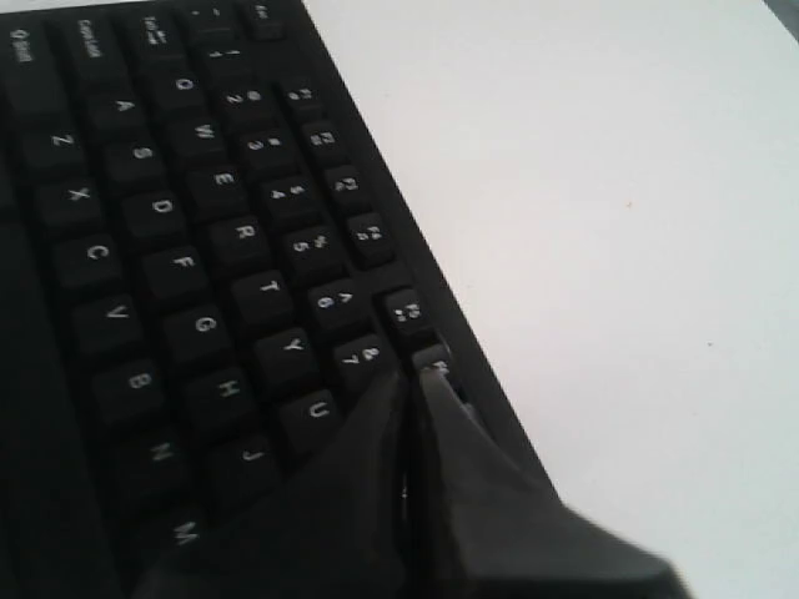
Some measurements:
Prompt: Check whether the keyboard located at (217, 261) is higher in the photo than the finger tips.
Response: Yes.

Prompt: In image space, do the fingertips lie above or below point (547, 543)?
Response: The fingertips appear above point (547, 543) in the image.

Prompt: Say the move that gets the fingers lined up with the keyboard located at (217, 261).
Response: 5.1 cm left and 1.7 cm up, then it's aligned.

